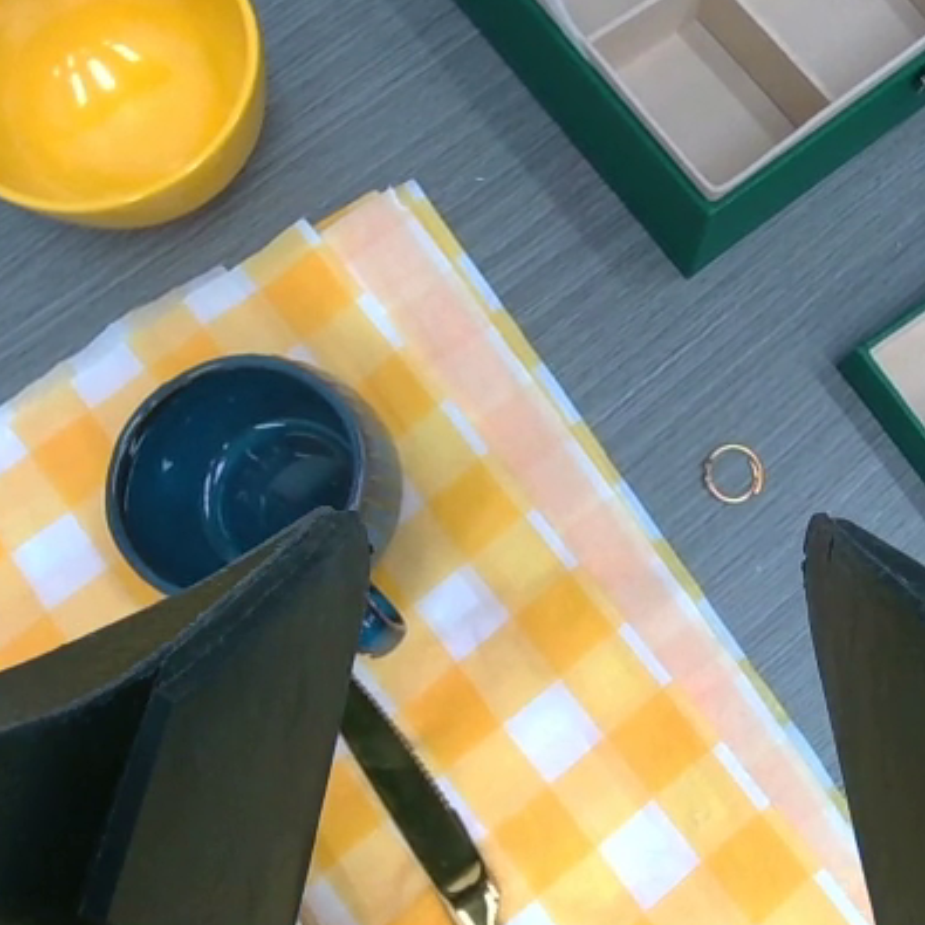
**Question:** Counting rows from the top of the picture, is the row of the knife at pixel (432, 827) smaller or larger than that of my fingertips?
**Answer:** Larger.

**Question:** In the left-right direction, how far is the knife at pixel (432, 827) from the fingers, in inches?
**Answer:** Left by 2.1 inches.

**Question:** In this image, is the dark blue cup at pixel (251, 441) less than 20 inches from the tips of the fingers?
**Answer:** Yes.

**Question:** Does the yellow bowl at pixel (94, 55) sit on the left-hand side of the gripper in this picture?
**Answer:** Yes.

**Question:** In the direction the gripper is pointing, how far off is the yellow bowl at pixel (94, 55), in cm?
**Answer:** About 24.3 centimeters.

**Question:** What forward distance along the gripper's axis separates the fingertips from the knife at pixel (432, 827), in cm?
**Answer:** About 1.1 centimeters.

